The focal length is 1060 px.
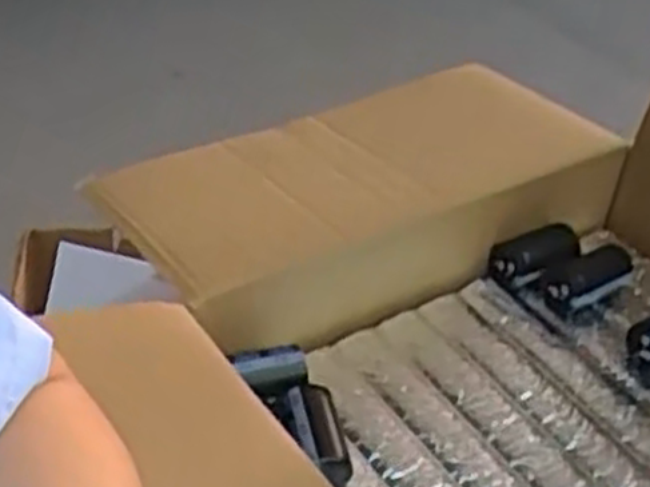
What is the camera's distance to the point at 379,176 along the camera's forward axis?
68.9 centimetres

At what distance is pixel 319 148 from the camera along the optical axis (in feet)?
2.382

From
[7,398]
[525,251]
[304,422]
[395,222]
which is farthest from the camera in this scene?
[525,251]

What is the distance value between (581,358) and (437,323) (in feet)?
0.293

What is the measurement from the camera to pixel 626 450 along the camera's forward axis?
598mm

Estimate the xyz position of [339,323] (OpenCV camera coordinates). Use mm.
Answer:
(9, 49, 642)

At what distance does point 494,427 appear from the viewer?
1.985 feet

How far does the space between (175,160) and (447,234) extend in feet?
0.619

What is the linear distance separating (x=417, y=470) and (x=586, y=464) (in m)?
0.095

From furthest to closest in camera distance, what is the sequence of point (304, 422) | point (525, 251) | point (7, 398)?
point (525, 251), point (304, 422), point (7, 398)

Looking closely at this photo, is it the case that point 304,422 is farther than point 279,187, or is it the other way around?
point 279,187

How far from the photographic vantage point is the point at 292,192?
2.144ft

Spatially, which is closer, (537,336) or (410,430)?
(410,430)

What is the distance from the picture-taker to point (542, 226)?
71.3 centimetres

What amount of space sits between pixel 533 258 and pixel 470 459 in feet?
0.531

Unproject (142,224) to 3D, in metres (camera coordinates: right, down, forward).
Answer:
(-0.109, -0.011, 0.624)

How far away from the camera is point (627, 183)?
2.352 ft

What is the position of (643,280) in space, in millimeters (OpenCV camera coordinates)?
(208, 25, 710)

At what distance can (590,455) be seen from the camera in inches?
23.33

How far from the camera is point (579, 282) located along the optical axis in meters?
0.673

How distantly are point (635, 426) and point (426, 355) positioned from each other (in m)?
0.126

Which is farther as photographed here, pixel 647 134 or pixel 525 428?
pixel 647 134

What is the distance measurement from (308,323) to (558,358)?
0.153 metres
